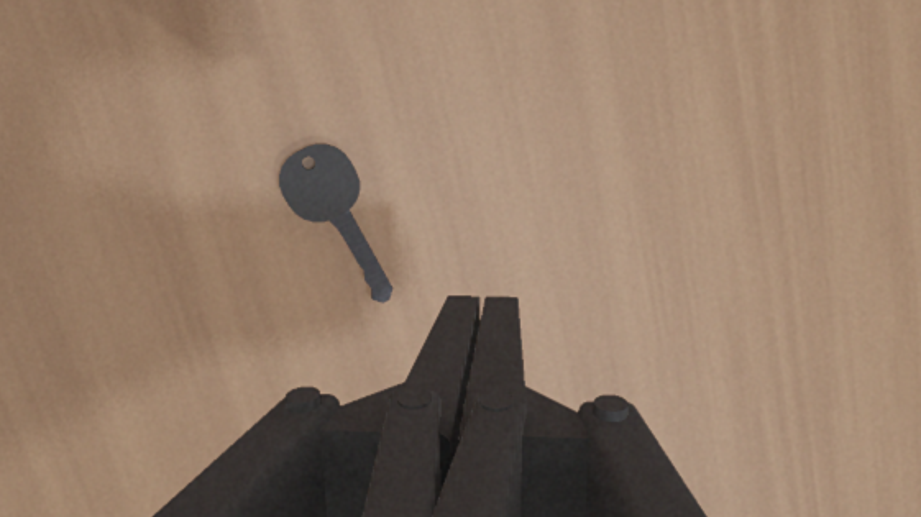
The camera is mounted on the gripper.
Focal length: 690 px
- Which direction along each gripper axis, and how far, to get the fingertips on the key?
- Left: 5.4 centimeters, then up: 0.9 centimeters, then forward: 8.3 centimeters
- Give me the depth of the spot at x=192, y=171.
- 21.0 centimeters
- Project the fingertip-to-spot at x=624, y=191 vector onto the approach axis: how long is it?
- 11.6 centimeters
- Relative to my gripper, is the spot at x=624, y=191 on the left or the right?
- Right
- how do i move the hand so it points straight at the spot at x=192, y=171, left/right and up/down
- Left: 9.4 centimeters, then up: 2.0 centimeters
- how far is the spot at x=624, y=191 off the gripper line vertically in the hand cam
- Up: 0.7 centimeters
